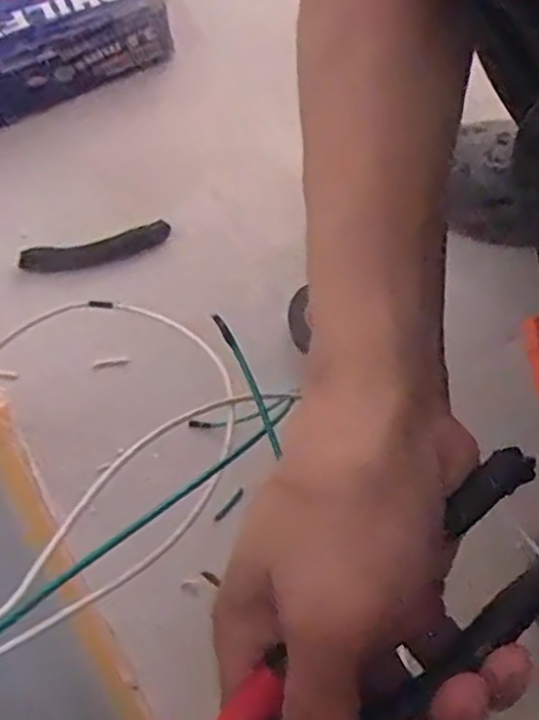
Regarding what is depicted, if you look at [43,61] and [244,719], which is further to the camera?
[43,61]

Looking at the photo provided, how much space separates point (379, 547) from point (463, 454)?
0.155 ft

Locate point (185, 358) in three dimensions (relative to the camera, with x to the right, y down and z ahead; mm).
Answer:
(-68, 1, 627)

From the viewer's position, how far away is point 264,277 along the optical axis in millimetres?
641

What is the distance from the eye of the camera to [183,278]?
0.648 metres

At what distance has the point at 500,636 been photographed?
8.25 inches

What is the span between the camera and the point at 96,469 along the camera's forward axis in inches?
23.35

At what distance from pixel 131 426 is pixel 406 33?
1.324ft

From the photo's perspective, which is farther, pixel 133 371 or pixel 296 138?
pixel 296 138

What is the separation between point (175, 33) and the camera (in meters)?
0.743

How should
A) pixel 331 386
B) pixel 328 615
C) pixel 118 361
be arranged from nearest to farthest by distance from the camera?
pixel 328 615, pixel 331 386, pixel 118 361

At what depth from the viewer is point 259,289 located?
64.1cm

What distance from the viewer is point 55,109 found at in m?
0.751

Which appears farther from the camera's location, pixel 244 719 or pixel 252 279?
pixel 252 279

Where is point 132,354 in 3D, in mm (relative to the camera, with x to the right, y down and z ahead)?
(-111, -3, 627)

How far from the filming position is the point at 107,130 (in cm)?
73.1

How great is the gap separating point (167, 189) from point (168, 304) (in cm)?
12.6

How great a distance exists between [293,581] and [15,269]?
0.544 m

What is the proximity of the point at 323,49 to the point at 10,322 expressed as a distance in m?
0.436

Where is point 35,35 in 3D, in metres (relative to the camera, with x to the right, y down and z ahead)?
(-0.202, -0.287, 0.695)

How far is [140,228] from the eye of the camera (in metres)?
0.673

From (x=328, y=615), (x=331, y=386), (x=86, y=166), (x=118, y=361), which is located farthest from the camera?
(x=86, y=166)

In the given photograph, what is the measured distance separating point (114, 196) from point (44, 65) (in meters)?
0.138
